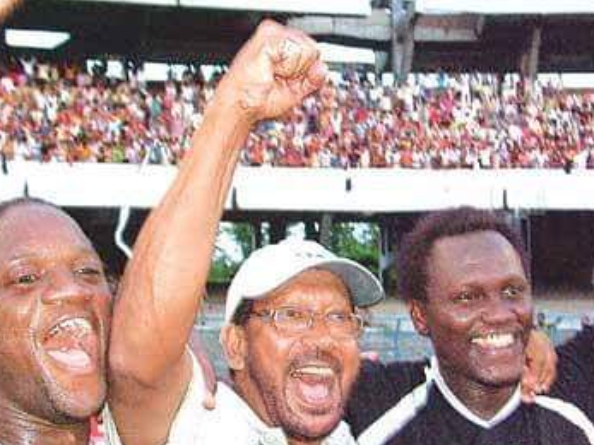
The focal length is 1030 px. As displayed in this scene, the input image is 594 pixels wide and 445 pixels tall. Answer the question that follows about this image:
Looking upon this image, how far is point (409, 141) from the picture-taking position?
27605mm

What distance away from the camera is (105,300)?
242 centimetres

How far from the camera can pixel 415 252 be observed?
3.41 metres

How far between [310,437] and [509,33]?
31.3 metres

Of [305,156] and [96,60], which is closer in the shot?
[305,156]

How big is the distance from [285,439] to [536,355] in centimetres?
110

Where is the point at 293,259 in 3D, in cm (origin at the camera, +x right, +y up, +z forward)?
(-1, -9, 261)

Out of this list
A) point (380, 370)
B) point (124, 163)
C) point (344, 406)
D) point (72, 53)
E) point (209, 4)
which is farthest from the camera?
point (72, 53)

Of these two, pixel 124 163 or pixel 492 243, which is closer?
pixel 492 243

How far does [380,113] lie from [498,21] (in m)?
5.64

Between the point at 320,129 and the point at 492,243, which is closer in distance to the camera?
the point at 492,243

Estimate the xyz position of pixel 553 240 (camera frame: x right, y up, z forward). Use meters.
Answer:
(7.72, -0.53, 30.54)

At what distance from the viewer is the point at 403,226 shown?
28.2m

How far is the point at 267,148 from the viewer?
86.7 ft

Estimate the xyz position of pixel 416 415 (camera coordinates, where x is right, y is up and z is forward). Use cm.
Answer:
(36, -59, 311)

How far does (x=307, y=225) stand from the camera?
32317 millimetres

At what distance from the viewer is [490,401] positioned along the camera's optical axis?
3142 millimetres

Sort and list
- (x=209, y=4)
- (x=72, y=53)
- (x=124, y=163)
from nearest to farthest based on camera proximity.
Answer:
1. (x=124, y=163)
2. (x=209, y=4)
3. (x=72, y=53)

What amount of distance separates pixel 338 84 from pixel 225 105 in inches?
1099

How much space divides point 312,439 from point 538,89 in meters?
29.2

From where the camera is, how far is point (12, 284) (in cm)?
234

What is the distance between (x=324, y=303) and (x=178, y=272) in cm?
53

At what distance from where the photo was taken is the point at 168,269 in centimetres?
223
